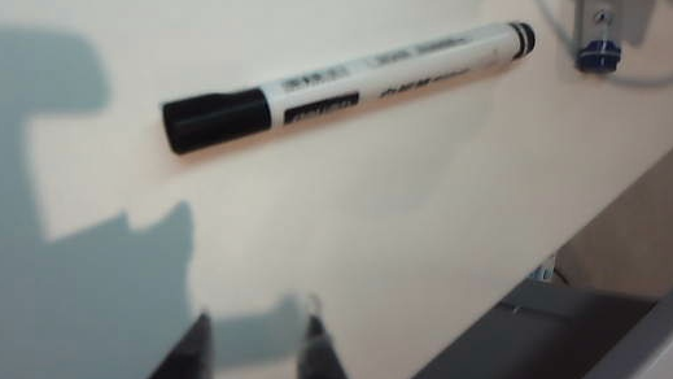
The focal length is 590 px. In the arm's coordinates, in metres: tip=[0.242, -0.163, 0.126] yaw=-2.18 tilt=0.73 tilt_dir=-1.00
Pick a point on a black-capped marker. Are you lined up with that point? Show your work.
Black-capped marker: pixel (344, 86)
Going straight down, the gripper lands at: (185, 268)
Gap right in the picture: about 0.046 m
Gap up in the picture: about 0.059 m
Picture right, in the arm's axes = (cos(yaw), sin(yaw)) = (cos(-2.18), sin(-2.18)) = (-0.572, -0.820)
Picture up, in the arm's axes = (-sin(yaw), cos(yaw)) = (0.820, -0.572)
Move = gap right * picture right + gap up * picture up = 0.046 * (-0.572, -0.820) + 0.059 * (0.820, -0.572) = (0.022, -0.071) m
Goal = tip + move = (0.242, -0.163) + (0.022, -0.071) = (0.264, -0.234) m
Length of the move = sqrt(0.022^2 + (-0.071)^2) = 0.074 m
Lined up (within 0.02 m)? 0.074 >= 0.02, so no
